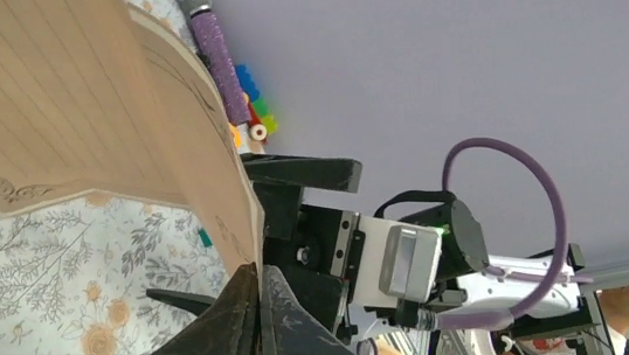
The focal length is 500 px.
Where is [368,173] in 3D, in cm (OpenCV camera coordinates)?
(9.5, -0.6, 92.0)

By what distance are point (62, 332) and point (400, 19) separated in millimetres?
628

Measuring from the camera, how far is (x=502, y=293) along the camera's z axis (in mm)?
493

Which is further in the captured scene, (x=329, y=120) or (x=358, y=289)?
(x=329, y=120)

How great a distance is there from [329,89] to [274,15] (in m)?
0.148

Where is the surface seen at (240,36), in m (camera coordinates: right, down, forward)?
(-0.127, -0.235, 0.852)

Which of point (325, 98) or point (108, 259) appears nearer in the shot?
point (108, 259)

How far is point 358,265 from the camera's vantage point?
33.7cm

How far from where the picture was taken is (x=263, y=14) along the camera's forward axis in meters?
0.825

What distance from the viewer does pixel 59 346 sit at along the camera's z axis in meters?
0.440

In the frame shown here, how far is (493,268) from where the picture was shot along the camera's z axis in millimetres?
499

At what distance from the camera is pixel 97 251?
0.514 metres

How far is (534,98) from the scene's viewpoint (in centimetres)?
79.6

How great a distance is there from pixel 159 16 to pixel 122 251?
384 mm

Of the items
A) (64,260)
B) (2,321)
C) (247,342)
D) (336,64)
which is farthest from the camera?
(336,64)

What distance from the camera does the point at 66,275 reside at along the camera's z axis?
1.547 feet

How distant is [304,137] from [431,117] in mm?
221

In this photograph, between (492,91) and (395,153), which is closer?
(492,91)

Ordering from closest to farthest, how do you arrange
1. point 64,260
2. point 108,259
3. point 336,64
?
point 64,260 → point 108,259 → point 336,64

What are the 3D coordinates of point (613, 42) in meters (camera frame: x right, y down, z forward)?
(0.404, -0.182, 0.737)

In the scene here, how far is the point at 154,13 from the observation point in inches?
29.31

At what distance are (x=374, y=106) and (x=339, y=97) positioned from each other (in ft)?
0.198

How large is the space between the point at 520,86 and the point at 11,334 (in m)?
0.740
